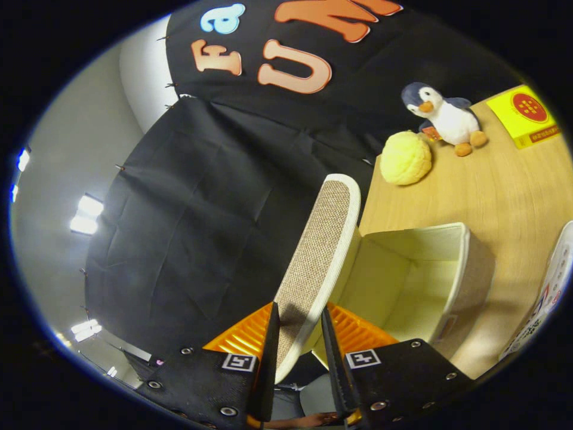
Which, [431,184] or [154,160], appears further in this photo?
[154,160]

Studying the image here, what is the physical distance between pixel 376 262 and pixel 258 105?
1.010 metres

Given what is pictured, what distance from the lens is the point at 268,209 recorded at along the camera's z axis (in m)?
0.957

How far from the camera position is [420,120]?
21.35 inches

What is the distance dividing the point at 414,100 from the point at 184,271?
3.816 feet

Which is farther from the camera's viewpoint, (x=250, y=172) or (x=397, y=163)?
(x=250, y=172)

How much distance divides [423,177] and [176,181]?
1074 millimetres

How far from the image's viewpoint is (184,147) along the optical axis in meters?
0.941

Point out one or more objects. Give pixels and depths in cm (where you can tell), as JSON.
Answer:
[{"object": "wooden tabletop", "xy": [504, 190]}, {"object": "yellow card", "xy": [525, 114]}, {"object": "round yellow plush", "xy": [405, 156], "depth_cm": 39.8}, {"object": "toy penguin", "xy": [445, 120], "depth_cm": 27.1}, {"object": "storage box lid", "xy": [319, 263]}, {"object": "white shoe", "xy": [551, 286]}]

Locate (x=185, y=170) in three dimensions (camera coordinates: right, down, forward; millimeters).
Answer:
(-544, -277, 931)

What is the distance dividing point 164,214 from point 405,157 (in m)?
1.063

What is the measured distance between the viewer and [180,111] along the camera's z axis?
0.943 m

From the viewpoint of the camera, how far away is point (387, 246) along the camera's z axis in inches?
12.00

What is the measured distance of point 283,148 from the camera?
0.959 meters

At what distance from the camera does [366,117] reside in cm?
70.1

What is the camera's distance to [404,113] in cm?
55.5

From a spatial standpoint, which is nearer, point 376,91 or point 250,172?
point 376,91

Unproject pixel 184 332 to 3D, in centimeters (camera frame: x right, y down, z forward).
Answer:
(-60.1, 76.1, 81.4)
